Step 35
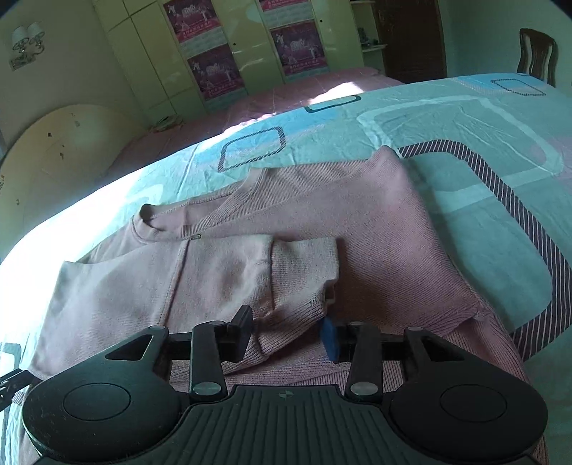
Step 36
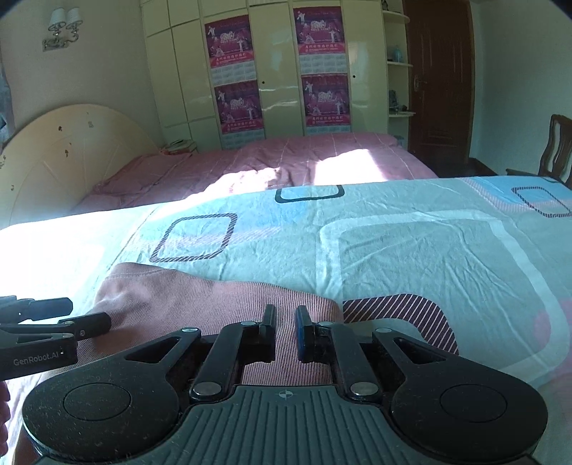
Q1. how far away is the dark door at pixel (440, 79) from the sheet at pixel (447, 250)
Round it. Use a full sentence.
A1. Between the sheet at pixel (447, 250) and the dark door at pixel (440, 79), the distance is 117 inches.

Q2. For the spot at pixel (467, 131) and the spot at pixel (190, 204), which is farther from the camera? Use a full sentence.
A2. From the camera's viewpoint, the farther of the spot at pixel (467, 131) and the spot at pixel (190, 204) is the spot at pixel (467, 131).

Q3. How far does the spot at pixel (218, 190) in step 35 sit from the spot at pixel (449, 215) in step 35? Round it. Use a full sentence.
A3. The spot at pixel (449, 215) in step 35 and the spot at pixel (218, 190) in step 35 are 11 inches apart.

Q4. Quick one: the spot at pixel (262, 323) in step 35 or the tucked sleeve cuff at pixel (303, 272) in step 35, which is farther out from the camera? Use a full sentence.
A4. Between the tucked sleeve cuff at pixel (303, 272) in step 35 and the spot at pixel (262, 323) in step 35, the object deeper in the scene is the tucked sleeve cuff at pixel (303, 272) in step 35.

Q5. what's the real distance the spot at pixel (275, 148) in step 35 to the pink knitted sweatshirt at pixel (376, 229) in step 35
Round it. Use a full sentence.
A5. The spot at pixel (275, 148) in step 35 and the pink knitted sweatshirt at pixel (376, 229) in step 35 sit about 9 inches from each other.

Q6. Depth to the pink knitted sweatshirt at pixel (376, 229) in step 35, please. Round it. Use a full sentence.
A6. Measured from the camera, the pink knitted sweatshirt at pixel (376, 229) in step 35 is 8 inches away.

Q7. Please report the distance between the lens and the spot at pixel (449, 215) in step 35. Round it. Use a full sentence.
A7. Measured from the camera, the spot at pixel (449, 215) in step 35 is 8 inches away.

